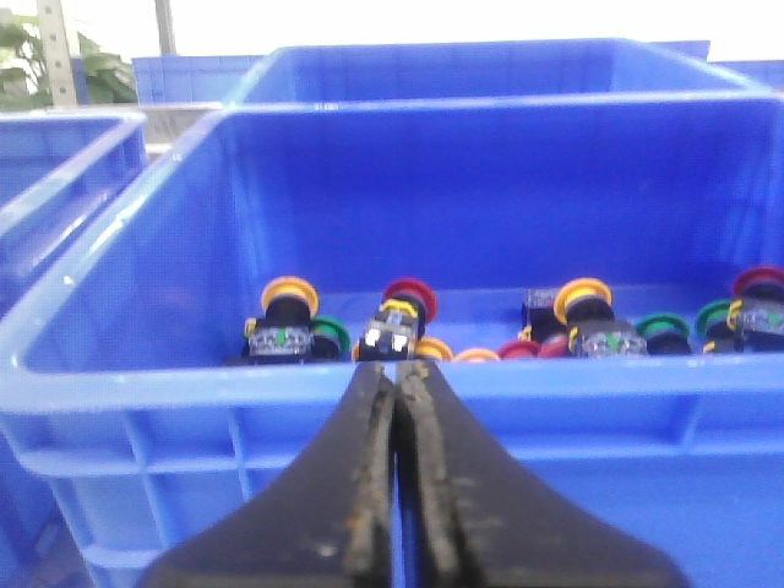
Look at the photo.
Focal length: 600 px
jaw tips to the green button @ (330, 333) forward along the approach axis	25.8 cm
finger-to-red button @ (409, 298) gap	26.6 cm
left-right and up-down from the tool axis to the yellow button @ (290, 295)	6.4 cm left, then 8.5 cm down
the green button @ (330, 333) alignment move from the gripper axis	3.7 cm left, then 10.6 cm down
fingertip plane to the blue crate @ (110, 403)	4.6 cm
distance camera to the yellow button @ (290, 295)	40.2 cm
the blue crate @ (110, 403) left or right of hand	Left
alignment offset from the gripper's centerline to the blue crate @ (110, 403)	7.5 cm left, then 2.0 cm down
